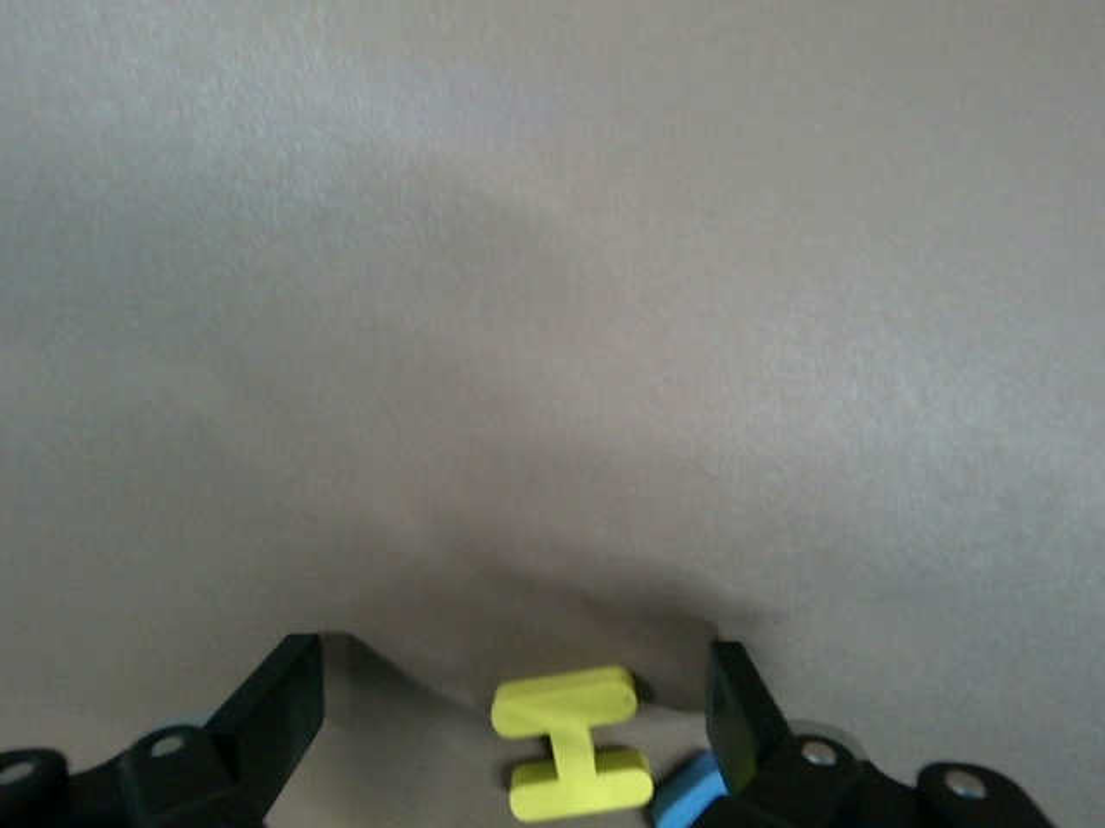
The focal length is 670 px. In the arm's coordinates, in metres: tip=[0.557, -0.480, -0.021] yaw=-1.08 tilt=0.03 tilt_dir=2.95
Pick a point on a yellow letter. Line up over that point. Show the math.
Yellow letter: at (570, 744)
Spot straight below the gripper: (515, 674)
Gap right in the image ≈ 0.014 m
Gap up in the image ≈ -0.006 m
Image right, in the arm's axes = (cos(yaw), sin(yaw)) = (cos(-1.08), sin(-1.08)) = (0.471, -0.882)
Image up, in the arm's axes = (-sin(yaw), cos(yaw)) = (0.882, 0.471)
Move = gap right × image right + gap up × image up = 0.014 × (0.471, -0.882) + (-0.006) × (0.882, 0.471) = (0.001, -0.015) m
Goal = tip + move = (0.557, -0.480) + (0.001, -0.015) = (0.558, -0.495) m
Distance to move = √(0.001² + (-0.015)²) = 0.015 m
Lined up before the move (within 0.02 m)? 0.015 < 0.02, so yes
